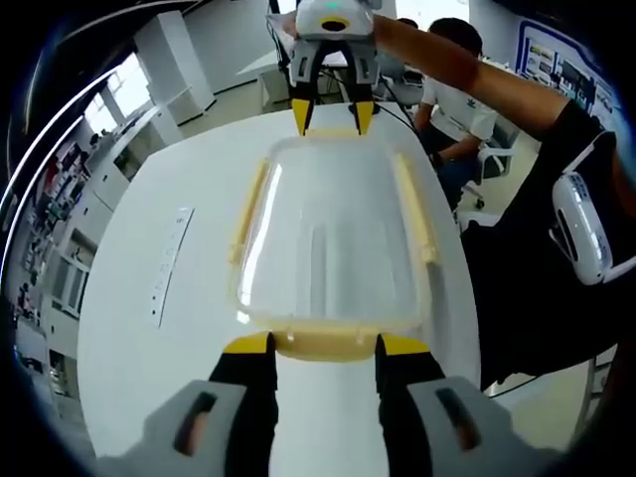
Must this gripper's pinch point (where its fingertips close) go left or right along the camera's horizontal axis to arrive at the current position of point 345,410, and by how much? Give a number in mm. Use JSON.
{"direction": "right", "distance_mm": 32}

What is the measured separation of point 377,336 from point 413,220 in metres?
0.093

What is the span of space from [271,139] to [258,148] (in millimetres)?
48

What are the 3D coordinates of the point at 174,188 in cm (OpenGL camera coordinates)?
(-46.3, 15.3, -51.9)

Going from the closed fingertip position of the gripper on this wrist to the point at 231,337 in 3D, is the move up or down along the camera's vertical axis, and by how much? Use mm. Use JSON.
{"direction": "down", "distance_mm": 107}

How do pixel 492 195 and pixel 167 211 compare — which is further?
pixel 492 195

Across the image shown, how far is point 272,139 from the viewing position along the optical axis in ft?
1.788

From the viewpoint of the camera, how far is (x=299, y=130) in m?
0.221

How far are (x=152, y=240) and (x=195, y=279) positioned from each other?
231mm

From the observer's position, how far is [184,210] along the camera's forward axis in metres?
0.452

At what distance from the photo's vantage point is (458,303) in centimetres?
25.7

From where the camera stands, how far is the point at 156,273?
363 millimetres

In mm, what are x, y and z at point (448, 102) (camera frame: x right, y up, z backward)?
(602, 646, -715)

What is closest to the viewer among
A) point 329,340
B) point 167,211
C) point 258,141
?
point 329,340

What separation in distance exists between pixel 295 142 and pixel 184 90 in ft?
12.351

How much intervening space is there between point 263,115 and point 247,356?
31.10 inches

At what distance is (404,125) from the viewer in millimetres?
506

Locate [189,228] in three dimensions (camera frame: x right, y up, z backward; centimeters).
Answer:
(-31.1, 2.2, -41.5)

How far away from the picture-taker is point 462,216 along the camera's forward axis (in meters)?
0.574

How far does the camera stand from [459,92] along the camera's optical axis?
624 millimetres

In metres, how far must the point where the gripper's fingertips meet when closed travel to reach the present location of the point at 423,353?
0.069

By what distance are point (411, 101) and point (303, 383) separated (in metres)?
1.837

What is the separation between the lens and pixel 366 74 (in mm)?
178

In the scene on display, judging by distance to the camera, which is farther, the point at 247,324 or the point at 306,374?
the point at 247,324

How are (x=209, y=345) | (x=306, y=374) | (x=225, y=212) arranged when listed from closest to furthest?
(x=306, y=374), (x=209, y=345), (x=225, y=212)

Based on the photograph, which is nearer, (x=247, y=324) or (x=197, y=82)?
(x=247, y=324)

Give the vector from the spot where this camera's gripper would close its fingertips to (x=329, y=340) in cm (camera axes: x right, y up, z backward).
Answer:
(0.6, -0.7, 1.8)
